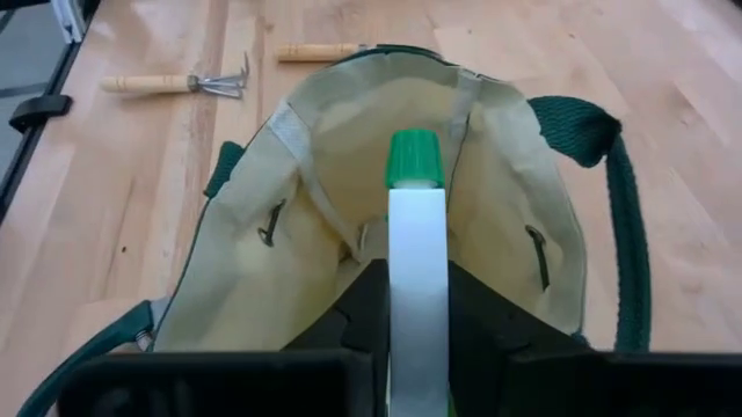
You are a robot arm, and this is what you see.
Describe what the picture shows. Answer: A gripper holds a white object with a green cap over an open beige bag with green straps, on a wooden surface with wooden-handled tools lying behind it.
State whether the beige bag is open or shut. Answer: Wide open
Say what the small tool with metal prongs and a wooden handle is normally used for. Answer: It is normally used for loosening and raking soil in a garden.
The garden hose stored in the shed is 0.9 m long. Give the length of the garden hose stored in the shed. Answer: The garden hose is 0.9 m long.
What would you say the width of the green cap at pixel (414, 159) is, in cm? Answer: 1.4 cm
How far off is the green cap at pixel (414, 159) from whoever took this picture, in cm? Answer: 9.6 cm
